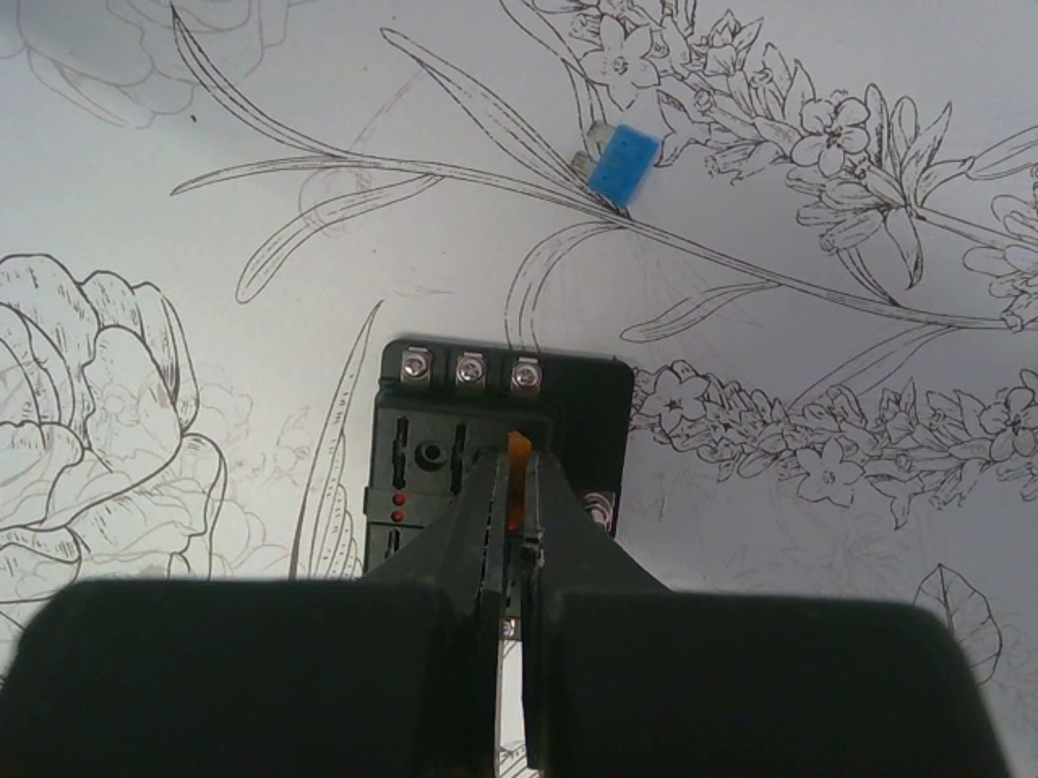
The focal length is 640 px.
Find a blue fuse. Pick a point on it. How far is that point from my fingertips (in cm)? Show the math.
Where the fingertips would meet: at (499, 470), depth ≈ 14.9 cm
Blue fuse: at (628, 154), depth ≈ 17.2 cm
Forward = object depth - fingertip depth = 17.2 - 14.9 = 2.3 cm
Right of the fingertips ≈ 3.4 cm
Down from the fingertips ≈ -8.2 cm
Straight-line distance = √(forward² + right² + down²) = √(2.3² + 3.4² + (-8.2)²) = 9.2 cm
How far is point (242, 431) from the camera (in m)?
0.184
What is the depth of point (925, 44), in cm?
17.2
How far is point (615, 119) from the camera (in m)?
0.173
